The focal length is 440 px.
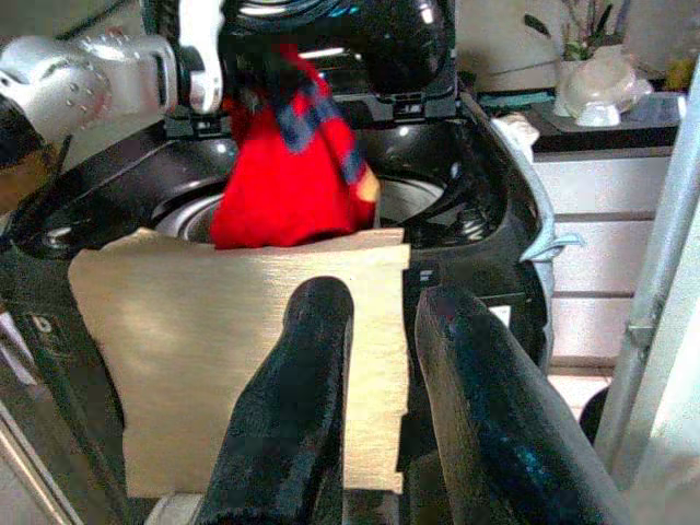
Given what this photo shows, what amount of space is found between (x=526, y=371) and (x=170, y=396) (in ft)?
1.584

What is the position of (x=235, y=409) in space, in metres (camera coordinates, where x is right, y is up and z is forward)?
(-0.016, -0.022, 0.063)

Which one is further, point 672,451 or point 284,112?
point 284,112

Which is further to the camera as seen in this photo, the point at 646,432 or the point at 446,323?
the point at 646,432

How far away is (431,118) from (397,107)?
0.053 m

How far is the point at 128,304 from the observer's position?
1.457 ft

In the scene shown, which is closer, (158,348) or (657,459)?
(657,459)

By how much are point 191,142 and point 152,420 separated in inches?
17.32

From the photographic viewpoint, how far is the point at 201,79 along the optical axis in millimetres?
378

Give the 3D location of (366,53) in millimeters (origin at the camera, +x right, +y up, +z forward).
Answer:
(28, 289, 627)

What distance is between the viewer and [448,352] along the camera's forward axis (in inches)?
3.01

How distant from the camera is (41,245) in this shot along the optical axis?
0.477 meters

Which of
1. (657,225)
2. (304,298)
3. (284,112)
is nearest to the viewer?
(304,298)

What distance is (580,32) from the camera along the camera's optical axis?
1111 millimetres

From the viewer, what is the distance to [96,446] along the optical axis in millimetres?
573

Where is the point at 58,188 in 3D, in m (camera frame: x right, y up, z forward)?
(-0.358, 0.083, 0.546)

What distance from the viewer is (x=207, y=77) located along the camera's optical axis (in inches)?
14.94

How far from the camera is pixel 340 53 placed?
63.0cm

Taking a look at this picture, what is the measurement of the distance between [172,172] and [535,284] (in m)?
0.558

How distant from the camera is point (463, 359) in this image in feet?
0.236

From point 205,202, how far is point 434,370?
65.4 cm

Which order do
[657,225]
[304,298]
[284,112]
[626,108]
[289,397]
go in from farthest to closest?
[626,108] → [284,112] → [657,225] → [304,298] → [289,397]

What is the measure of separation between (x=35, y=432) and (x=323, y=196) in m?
0.442
